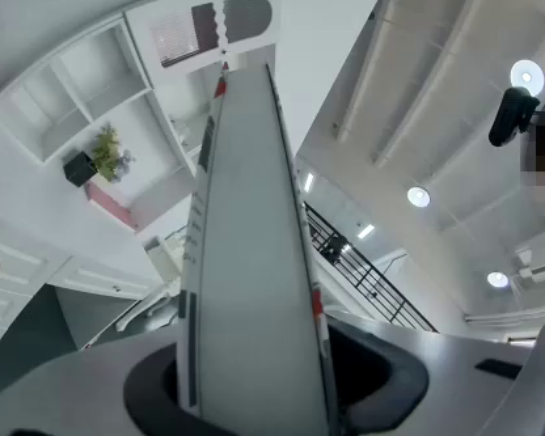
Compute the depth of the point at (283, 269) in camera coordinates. Somewhere near 75 millimetres.
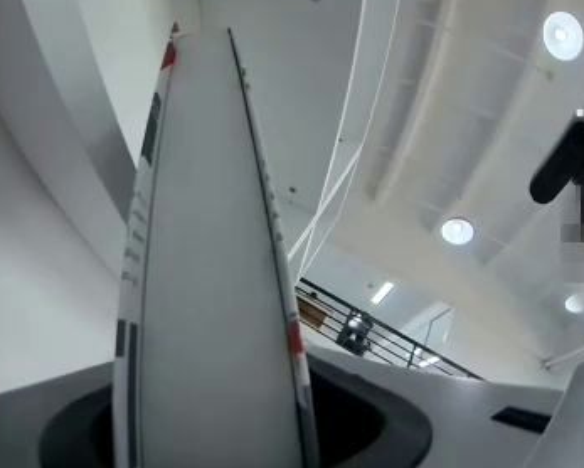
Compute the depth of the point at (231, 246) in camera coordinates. Somewhere near 79 millimetres.
